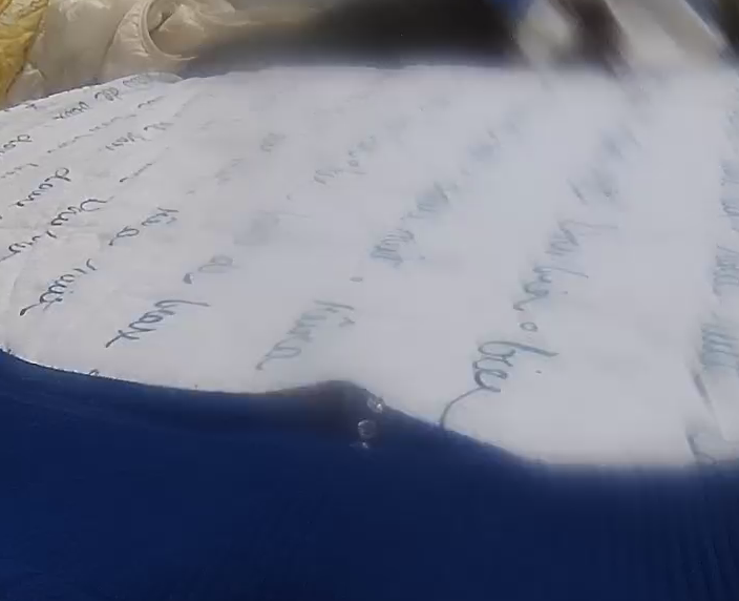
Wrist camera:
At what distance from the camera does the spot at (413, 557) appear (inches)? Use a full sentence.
Seen from the camera, the spot at (413, 557) lies at a depth of 5.4 in.
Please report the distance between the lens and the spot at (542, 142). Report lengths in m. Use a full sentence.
Measured from the camera, the spot at (542, 142) is 0.414 m away.
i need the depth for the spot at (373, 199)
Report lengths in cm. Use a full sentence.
From the lens, the spot at (373, 199) is about 35.8 cm away.
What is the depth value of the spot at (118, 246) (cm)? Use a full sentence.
In camera coordinates, the spot at (118, 246) has a depth of 35.0 cm.
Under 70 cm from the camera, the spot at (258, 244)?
Yes
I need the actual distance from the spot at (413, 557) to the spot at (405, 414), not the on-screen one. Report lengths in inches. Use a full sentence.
Between the spot at (413, 557) and the spot at (405, 414), the distance is 2.6 in.
